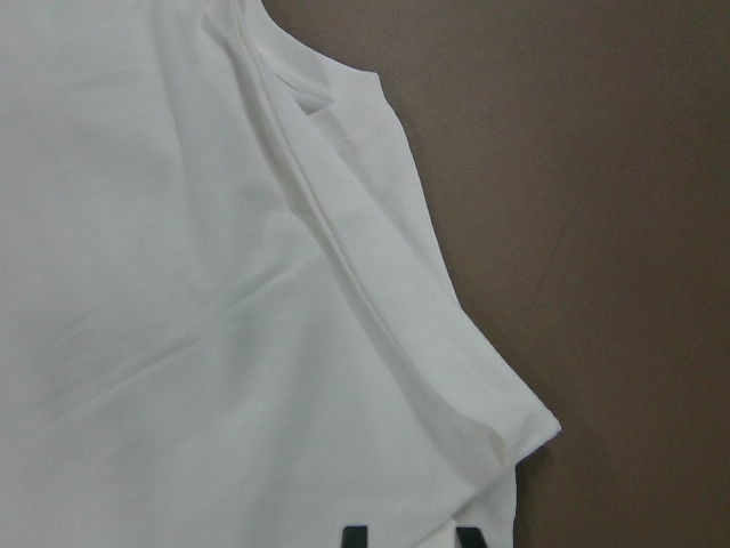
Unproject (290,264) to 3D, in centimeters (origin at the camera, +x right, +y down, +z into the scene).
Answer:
(-3.7, -0.4, 25.7)

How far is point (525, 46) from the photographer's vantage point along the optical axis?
11.85 inches

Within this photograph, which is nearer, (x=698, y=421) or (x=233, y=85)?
(x=698, y=421)

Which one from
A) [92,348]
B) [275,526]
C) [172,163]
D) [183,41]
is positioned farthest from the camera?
[183,41]

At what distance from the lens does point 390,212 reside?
269 mm

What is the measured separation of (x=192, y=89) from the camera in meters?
0.294

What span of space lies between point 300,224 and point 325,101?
0.074m

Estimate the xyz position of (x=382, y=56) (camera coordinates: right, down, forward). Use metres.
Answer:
(0.009, -0.124, 0.303)

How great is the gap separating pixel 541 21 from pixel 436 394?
224mm

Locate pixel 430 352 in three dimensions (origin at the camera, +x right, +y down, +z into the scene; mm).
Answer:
(30, 37, 245)

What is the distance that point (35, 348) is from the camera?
0.826 ft

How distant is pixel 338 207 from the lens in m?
0.271

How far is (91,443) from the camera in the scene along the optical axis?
0.776 feet

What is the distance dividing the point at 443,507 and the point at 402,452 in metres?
0.028

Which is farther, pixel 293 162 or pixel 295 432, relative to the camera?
pixel 293 162

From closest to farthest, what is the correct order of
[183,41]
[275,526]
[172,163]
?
1. [275,526]
2. [172,163]
3. [183,41]

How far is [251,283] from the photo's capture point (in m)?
0.255

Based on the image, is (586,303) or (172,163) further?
(172,163)

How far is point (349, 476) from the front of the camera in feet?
0.745

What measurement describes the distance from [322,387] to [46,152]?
0.650 feet

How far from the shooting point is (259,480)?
8.98 inches

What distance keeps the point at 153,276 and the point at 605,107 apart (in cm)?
25.2

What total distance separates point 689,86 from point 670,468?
0.202 meters
